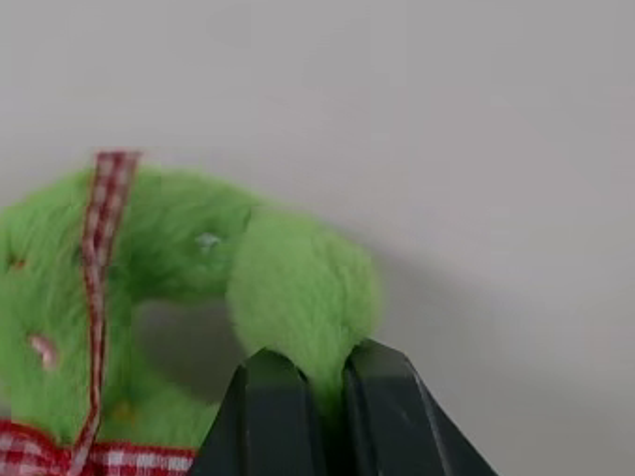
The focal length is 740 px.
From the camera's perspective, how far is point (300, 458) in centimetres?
6.8

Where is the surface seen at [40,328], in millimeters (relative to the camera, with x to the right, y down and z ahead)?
(-39, 13, 99)

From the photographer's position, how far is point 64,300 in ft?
0.33

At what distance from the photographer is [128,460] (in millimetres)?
97

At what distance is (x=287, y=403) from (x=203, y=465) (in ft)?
0.04

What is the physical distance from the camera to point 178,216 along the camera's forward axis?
0.10 meters

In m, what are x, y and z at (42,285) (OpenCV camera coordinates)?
(-0.038, 0.007, 0.099)

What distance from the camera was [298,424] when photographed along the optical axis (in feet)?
0.24

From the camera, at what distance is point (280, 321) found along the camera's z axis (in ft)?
0.30

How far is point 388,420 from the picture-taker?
7.3 cm

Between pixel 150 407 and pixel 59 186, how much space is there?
34 mm

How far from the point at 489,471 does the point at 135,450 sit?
4.9 centimetres

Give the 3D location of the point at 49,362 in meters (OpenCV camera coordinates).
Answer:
(-0.037, 0.017, 0.099)

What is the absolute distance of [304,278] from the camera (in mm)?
93

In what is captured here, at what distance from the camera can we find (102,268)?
101 mm
